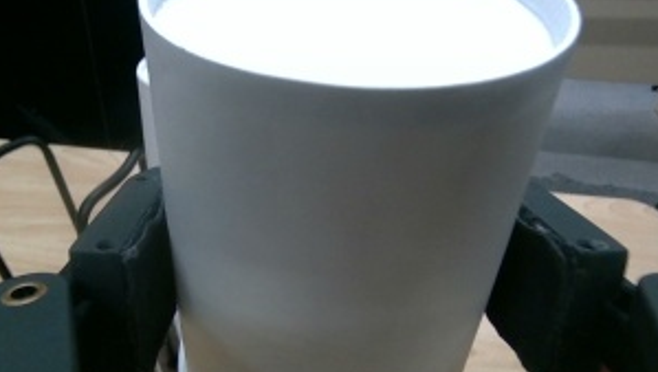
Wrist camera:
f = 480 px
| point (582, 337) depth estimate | 0.073 metres |
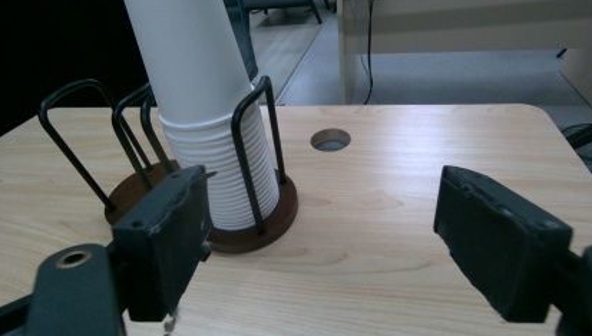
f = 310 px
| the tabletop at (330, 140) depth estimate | 0.385 metres |
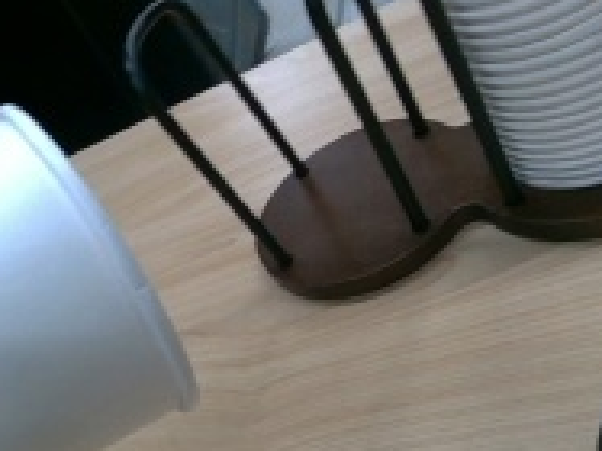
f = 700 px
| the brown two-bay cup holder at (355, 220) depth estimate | 0.328 metres |
